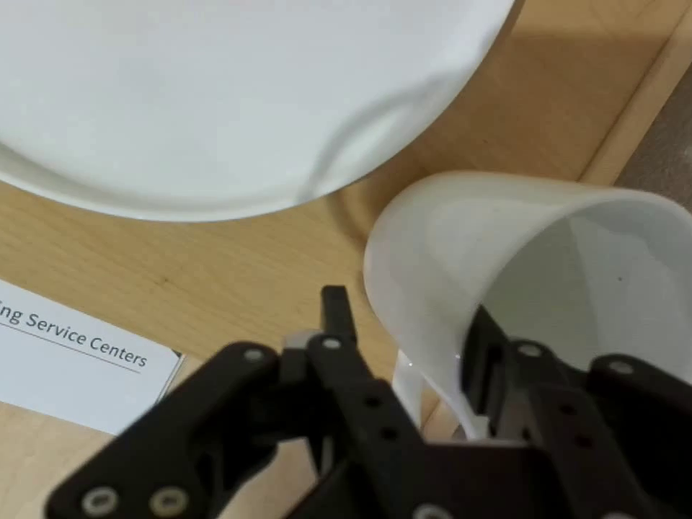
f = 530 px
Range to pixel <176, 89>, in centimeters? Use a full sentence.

Pixel <176, 89> is at a depth of 18 centimeters.

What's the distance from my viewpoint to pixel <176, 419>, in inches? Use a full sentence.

From where the picture was taken, pixel <176, 419> is about 4 inches away.

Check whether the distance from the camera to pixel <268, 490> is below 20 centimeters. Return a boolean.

false

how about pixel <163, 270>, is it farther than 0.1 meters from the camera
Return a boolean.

true

